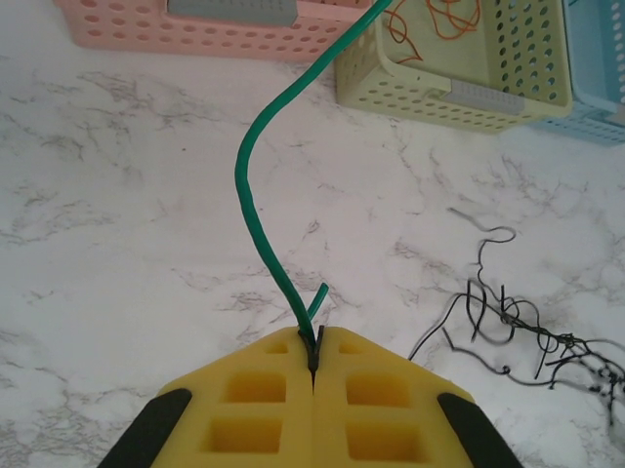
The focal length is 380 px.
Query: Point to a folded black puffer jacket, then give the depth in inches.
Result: Not found.
Query: Tell me the distance between the point at <223, 149> and the point at <518, 292>. (in inches) A rough figure will do. Digits only.
Result: 13
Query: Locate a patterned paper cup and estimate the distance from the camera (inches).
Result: No patterned paper cup in view.
Query: Locate the pink basket and estimate the distance from the camera (inches).
Result: <127, 34>, 10 in
Query: distance camera the point at <202, 183>
(in inches) A rough figure will do. Digits only.
Result: 11
Query: Give the pixel coordinates of the pale green basket.
Result: <439, 93>
